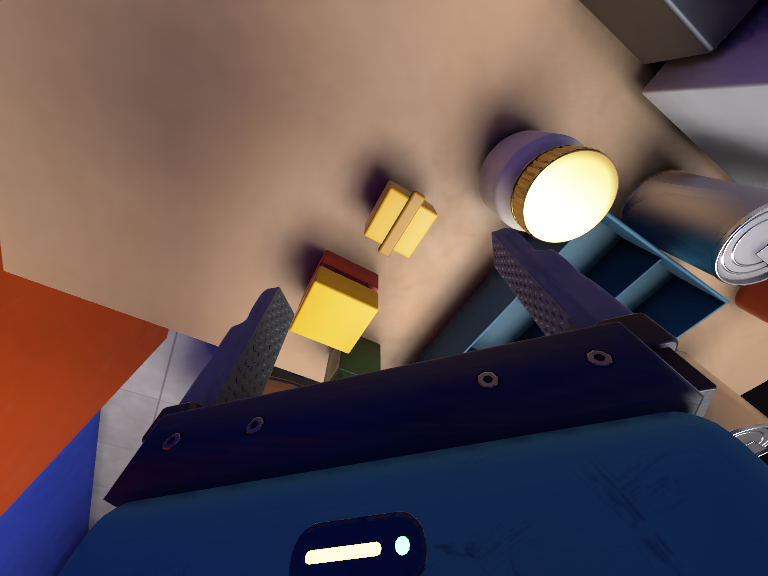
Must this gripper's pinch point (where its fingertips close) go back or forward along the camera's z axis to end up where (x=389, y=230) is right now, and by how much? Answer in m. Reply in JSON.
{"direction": "forward", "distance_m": 0.058}

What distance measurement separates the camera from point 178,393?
145.8 centimetres

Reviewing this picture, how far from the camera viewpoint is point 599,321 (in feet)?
0.250

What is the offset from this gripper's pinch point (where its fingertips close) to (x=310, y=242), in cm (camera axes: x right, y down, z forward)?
(-6.6, -3.4, 10.7)

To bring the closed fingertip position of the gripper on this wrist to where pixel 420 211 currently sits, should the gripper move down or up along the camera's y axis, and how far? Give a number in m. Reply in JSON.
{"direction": "up", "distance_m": 0.048}

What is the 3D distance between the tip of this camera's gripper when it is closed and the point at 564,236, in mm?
117

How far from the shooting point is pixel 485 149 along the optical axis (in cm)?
22.2

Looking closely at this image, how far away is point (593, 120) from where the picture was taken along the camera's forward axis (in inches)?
8.39

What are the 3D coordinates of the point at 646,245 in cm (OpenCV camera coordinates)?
(19.2, -3.1, 21.2)

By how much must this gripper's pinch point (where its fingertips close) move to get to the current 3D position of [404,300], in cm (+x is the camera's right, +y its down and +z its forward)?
(2.0, 1.9, 14.1)

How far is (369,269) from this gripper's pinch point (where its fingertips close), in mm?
123

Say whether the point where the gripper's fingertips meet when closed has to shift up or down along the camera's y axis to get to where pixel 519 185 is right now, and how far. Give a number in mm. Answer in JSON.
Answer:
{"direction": "up", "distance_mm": 56}

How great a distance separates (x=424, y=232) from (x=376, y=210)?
0.126ft

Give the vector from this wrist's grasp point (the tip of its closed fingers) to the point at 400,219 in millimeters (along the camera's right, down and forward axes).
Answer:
(11, -42, 52)

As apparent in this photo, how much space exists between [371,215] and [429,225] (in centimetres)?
4.4

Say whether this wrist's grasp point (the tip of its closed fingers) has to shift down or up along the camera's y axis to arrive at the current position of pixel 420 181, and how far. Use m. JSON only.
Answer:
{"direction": "up", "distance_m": 0.080}

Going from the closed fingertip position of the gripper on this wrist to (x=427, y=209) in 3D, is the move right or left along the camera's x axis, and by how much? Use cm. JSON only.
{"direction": "right", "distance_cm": 3.0}

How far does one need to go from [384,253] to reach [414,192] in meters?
0.049

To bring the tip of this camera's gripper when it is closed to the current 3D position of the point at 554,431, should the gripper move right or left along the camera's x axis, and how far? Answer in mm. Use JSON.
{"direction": "right", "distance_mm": 27}

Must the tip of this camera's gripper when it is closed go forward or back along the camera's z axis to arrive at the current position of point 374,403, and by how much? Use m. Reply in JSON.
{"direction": "back", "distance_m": 0.093}
